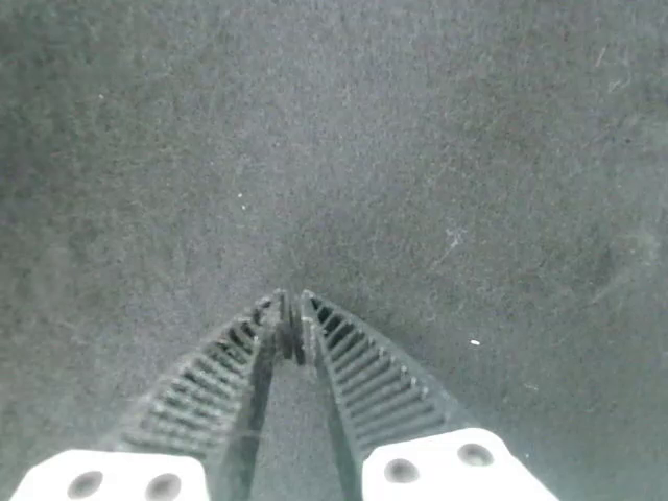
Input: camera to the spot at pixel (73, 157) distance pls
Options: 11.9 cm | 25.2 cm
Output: 11.9 cm
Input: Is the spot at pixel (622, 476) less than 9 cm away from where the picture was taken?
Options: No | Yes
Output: No
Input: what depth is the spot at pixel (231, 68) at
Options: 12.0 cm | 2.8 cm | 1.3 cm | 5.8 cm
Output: 12.0 cm
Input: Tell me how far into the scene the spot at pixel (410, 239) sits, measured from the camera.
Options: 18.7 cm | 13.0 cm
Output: 13.0 cm
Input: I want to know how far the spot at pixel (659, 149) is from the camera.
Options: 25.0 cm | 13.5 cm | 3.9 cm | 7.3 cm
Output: 13.5 cm
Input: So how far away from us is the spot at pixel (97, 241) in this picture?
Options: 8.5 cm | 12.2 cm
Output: 12.2 cm
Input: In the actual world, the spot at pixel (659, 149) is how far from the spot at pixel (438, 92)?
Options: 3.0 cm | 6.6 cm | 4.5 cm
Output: 6.6 cm
